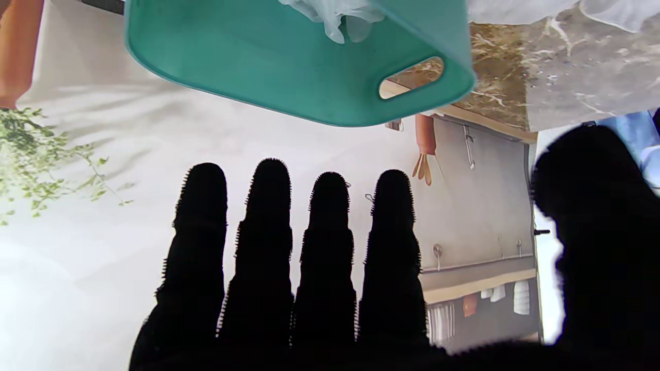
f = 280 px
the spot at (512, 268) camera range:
873 millimetres
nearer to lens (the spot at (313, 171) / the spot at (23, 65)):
the spot at (23, 65)
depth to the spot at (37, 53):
334 millimetres
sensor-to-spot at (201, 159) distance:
435 millimetres
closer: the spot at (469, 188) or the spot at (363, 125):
the spot at (363, 125)
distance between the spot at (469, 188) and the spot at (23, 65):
912 millimetres
